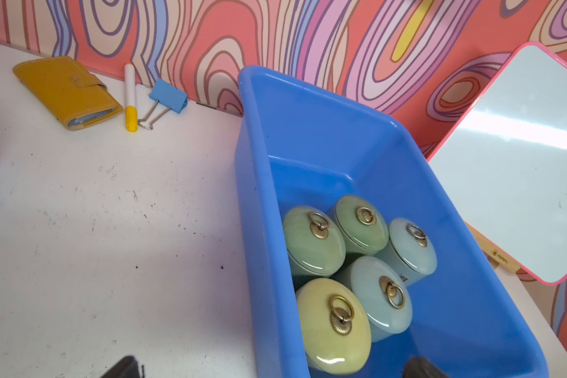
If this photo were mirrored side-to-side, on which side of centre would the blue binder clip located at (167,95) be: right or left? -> right
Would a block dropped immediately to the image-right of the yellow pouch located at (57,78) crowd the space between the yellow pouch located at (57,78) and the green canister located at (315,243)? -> yes
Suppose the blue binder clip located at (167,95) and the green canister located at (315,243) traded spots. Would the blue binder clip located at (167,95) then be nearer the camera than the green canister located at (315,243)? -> yes
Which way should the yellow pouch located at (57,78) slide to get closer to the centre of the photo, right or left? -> right
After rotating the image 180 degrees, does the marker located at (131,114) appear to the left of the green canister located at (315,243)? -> no
